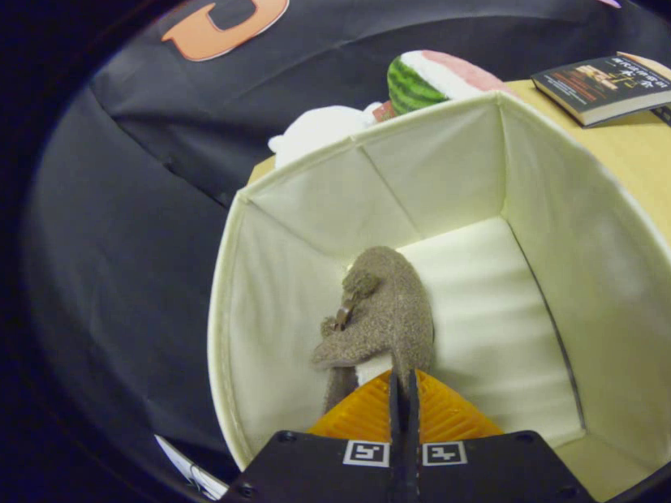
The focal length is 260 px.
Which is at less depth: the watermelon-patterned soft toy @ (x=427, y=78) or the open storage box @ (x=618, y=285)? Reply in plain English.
Of the watermelon-patterned soft toy @ (x=427, y=78) and the open storage box @ (x=618, y=285), the one in front from the camera's view is the open storage box.

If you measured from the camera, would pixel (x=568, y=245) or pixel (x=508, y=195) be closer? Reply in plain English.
Between pixel (x=568, y=245) and pixel (x=508, y=195), the one closer to the camera is pixel (x=568, y=245).

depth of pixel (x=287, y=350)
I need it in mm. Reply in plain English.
The camera depth at pixel (x=287, y=350) is 160 mm.

